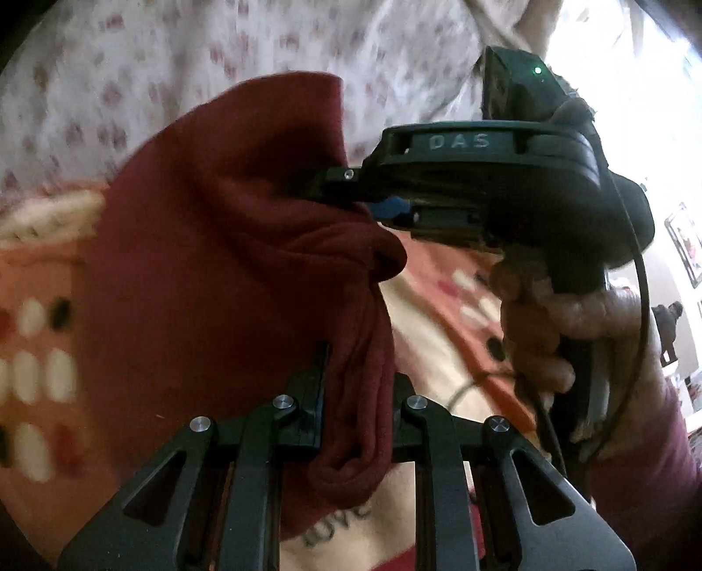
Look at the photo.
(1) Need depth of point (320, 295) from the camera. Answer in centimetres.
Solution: Roughly 11.3cm.
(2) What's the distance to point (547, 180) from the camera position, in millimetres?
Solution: That's 58mm.
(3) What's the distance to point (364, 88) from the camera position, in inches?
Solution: Point (364, 88) sits about 13.7in away.
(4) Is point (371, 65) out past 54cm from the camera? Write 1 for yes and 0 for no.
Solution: 0
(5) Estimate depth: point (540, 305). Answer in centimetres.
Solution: Close to 8.5cm.
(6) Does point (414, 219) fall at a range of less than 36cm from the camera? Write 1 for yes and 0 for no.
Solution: 1
